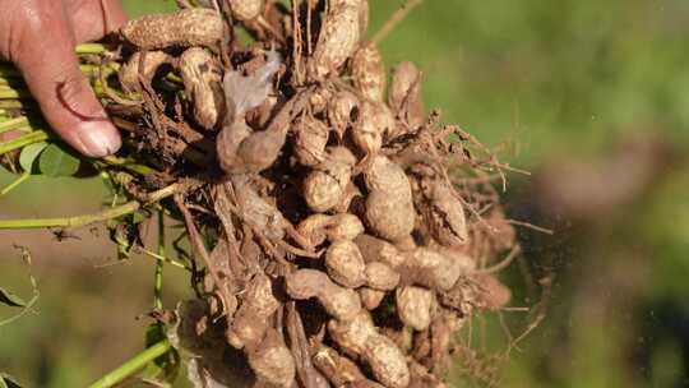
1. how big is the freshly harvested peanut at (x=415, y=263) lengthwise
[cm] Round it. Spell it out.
four centimetres
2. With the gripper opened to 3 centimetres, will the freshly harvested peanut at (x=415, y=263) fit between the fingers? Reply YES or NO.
YES
